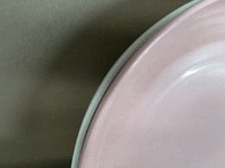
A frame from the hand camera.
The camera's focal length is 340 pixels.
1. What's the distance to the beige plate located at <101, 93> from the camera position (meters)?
0.153
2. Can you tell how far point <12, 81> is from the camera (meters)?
0.165
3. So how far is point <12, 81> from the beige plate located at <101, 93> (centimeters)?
4.6
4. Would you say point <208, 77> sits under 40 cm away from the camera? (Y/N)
Y
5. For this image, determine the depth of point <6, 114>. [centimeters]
16.8
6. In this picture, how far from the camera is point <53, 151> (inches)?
7.2
